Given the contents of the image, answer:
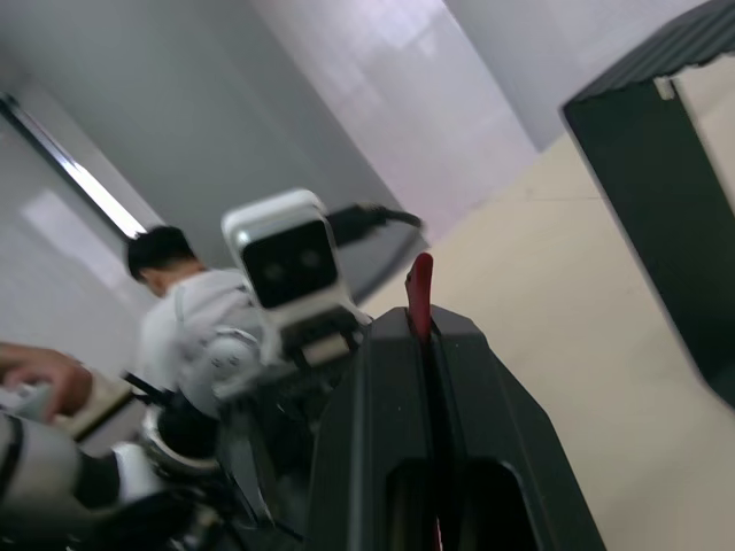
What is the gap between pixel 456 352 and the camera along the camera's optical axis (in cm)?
7.1

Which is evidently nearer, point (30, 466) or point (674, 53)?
point (674, 53)

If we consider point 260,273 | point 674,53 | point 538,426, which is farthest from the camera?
point 260,273

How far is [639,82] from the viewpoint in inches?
6.35

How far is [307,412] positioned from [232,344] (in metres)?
0.117

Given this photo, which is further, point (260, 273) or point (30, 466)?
point (30, 466)

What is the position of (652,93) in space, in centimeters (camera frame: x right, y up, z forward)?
(10.9, 7.0, 17.2)

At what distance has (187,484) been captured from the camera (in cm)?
31.0

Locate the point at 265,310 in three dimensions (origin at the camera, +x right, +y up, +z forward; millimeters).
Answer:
(-48, -17, 212)

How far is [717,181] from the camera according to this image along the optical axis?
0.625 feet

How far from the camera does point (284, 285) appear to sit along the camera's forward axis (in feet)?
0.684

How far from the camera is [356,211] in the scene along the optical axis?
0.218 meters

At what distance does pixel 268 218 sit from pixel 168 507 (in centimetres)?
22.8

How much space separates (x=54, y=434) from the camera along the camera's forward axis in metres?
0.280

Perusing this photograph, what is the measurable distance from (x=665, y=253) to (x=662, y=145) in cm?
4.7

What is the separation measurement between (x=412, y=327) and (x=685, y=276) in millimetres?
180

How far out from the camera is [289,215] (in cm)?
19.6

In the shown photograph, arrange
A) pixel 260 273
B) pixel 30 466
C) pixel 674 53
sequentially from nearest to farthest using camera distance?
pixel 674 53 < pixel 260 273 < pixel 30 466

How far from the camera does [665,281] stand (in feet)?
0.656

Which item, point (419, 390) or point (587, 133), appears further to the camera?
point (587, 133)

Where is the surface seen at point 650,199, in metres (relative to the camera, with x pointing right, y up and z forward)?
(0.118, 0.032, 0.188)

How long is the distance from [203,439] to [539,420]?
0.955 feet

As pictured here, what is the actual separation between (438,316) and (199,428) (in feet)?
0.895
